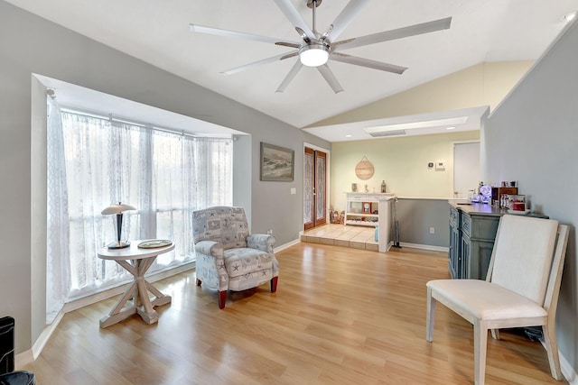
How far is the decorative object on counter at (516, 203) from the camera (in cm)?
221.7
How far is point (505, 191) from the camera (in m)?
2.56
